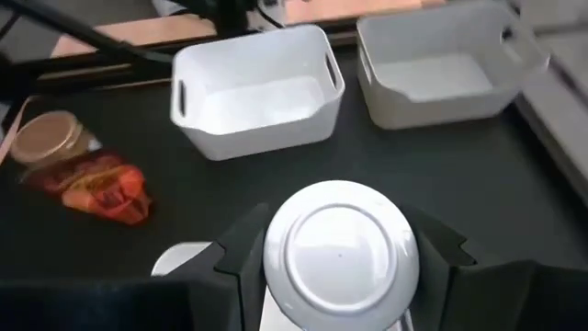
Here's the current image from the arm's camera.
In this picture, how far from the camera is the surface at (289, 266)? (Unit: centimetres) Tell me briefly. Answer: I'd say 7.7 centimeters.
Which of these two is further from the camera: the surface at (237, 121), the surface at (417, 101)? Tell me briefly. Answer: Probably the surface at (237, 121).
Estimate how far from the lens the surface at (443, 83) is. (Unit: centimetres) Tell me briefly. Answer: 42.8 centimeters or so.
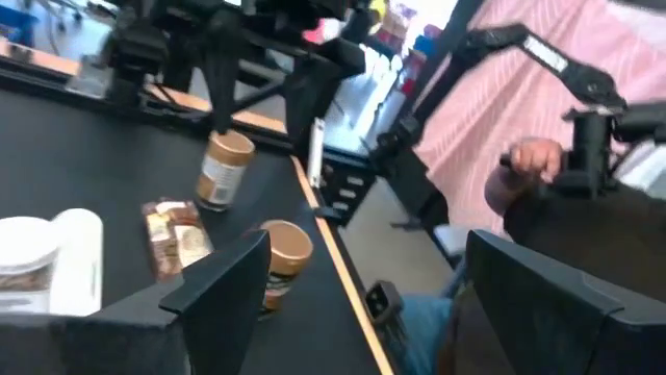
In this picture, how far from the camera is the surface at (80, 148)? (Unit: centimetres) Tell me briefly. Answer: I'd say 49.3 centimeters.
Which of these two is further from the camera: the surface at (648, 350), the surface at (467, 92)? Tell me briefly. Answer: Probably the surface at (467, 92).
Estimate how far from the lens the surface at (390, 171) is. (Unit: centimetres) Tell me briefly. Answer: 92.6 centimeters or so.
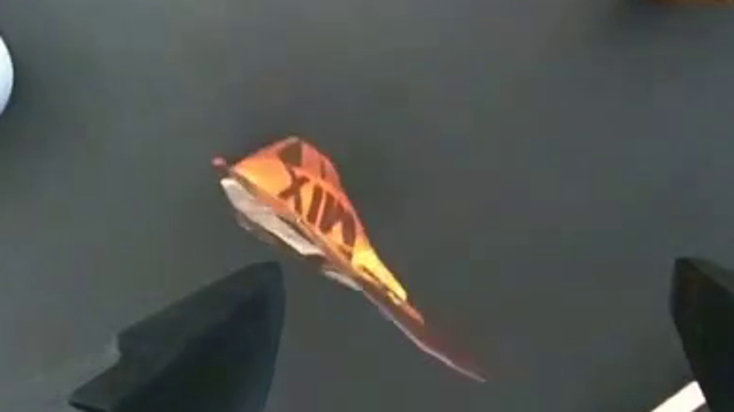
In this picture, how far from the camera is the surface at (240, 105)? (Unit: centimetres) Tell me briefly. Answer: I'd say 23.8 centimeters.
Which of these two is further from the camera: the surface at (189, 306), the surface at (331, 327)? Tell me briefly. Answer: Probably the surface at (331, 327).
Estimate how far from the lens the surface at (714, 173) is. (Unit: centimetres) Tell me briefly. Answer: 29.6 centimeters or so.
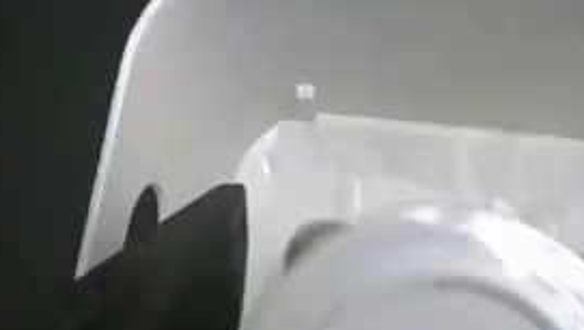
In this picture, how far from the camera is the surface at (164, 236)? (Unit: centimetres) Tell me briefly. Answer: I'd say 8.9 centimeters.
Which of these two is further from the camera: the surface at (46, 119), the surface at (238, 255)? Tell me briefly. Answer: Probably the surface at (46, 119).
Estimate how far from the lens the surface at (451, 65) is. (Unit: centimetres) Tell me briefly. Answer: 14.9 centimeters or so.
